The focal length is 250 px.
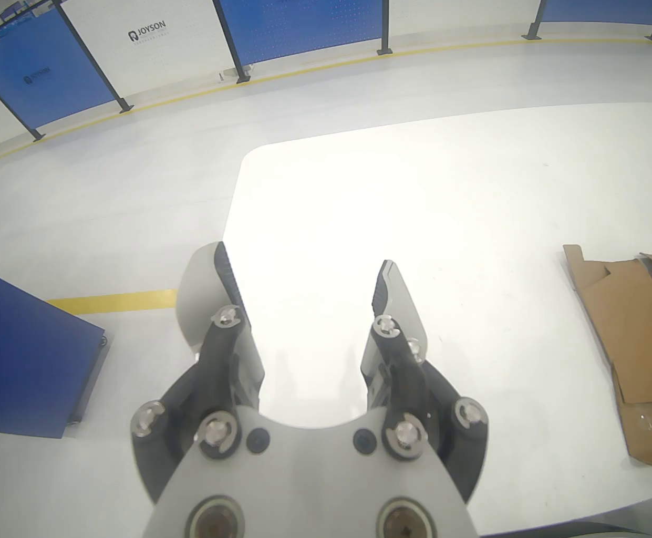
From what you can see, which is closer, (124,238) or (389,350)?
(389,350)

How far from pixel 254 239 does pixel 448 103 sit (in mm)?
2153

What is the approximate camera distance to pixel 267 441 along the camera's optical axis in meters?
0.061

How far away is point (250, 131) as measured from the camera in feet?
6.549

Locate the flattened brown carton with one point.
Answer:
[621, 326]

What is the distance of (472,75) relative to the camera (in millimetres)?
2062

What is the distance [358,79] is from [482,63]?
1121 mm

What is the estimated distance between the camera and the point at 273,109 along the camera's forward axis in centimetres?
216.6

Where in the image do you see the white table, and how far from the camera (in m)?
(409, 174), 0.418 m

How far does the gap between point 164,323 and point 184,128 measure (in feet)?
6.368

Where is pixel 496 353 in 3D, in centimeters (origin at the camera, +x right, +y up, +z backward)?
(17.1, -8.5, -25.4)

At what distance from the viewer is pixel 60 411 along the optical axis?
2.813 feet

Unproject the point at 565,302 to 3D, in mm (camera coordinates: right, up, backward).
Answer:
(262, -37, -272)

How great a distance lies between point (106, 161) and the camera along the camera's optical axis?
2.085 meters

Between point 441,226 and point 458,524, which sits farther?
point 441,226

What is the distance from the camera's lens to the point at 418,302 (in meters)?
0.293

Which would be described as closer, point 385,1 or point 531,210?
point 531,210

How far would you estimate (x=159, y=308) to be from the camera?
1200 millimetres

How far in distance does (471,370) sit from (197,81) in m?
3.685
